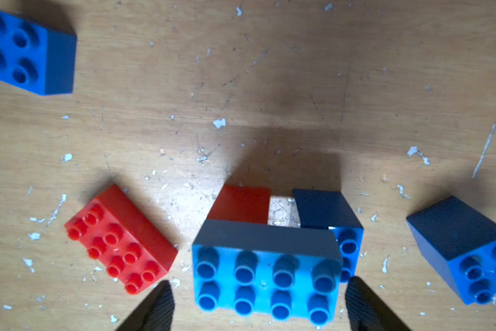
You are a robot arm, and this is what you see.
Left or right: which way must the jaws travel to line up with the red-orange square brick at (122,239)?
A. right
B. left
B
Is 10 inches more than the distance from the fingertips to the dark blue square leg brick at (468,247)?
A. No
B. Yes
B
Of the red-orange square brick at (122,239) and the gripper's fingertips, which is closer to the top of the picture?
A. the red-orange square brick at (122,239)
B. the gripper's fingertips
A
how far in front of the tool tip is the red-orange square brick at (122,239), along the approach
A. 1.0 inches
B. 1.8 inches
B
